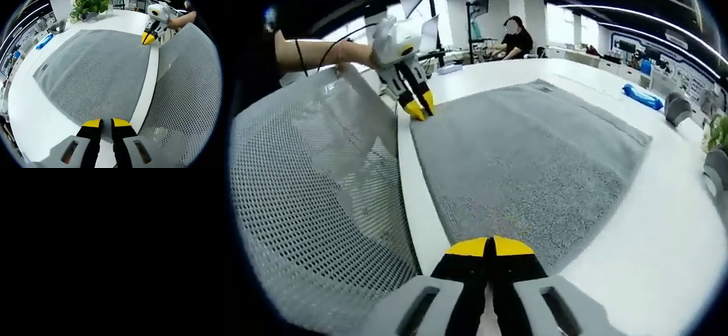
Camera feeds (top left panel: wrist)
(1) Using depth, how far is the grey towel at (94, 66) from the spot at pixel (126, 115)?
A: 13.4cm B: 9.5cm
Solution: A
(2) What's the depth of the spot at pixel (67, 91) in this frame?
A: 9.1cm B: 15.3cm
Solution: B
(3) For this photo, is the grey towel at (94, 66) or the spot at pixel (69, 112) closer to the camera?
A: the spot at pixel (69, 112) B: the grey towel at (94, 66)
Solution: A
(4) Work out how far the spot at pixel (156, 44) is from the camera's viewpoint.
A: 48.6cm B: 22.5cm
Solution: B
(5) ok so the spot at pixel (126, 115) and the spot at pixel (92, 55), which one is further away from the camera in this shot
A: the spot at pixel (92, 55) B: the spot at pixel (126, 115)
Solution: A
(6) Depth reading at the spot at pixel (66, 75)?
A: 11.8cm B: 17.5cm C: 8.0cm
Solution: B
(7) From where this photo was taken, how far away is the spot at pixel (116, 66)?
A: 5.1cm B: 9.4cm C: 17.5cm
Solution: C
